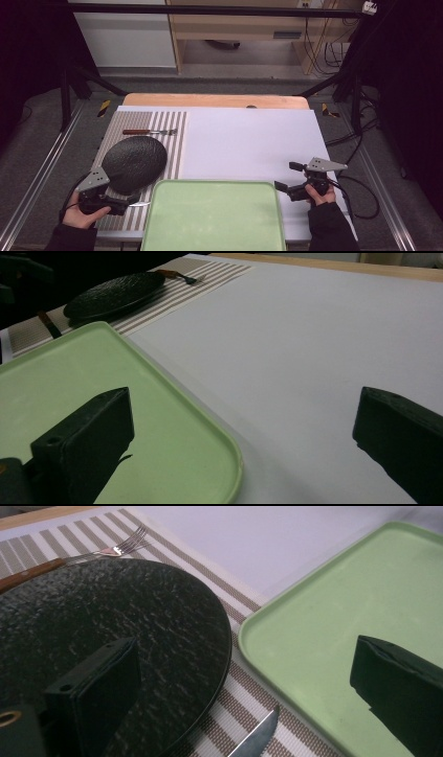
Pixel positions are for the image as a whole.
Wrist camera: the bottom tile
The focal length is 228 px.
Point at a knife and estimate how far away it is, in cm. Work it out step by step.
Pixel: (256, 736)
Edges: (251, 730), (267, 744)
Apparent size = √((267 − 251)² + (744 − 730)²) = 21 px
Actual size ≈ 1.4 cm
Depth = focal length × actual size ÷ apparent size = 228 × 1.4 ÷ 21 = 15.2 cm
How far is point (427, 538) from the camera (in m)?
0.34
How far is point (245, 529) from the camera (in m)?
0.34
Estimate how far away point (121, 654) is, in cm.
7.8
